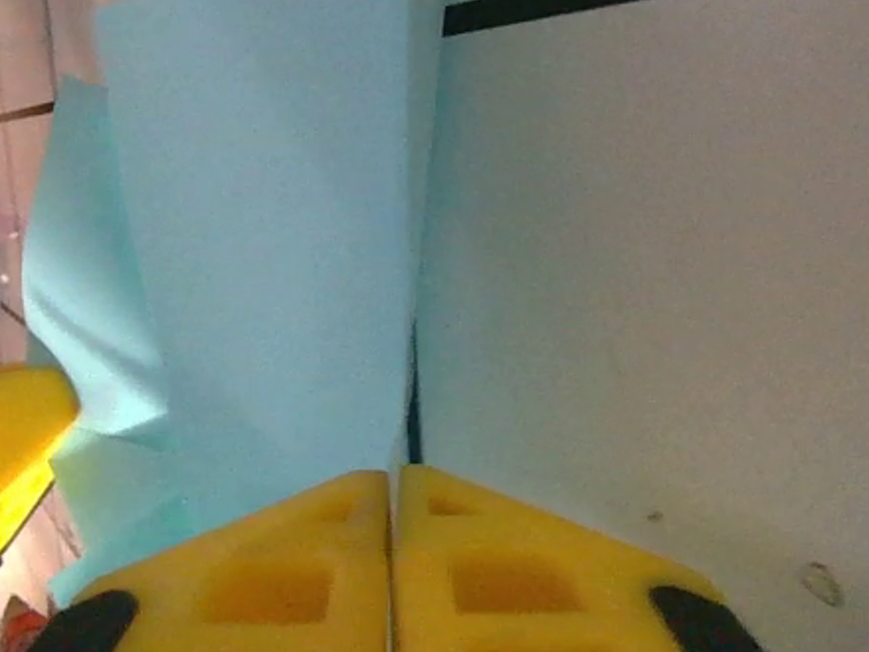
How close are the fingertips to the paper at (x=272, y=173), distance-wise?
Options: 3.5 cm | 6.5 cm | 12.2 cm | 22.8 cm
6.5 cm
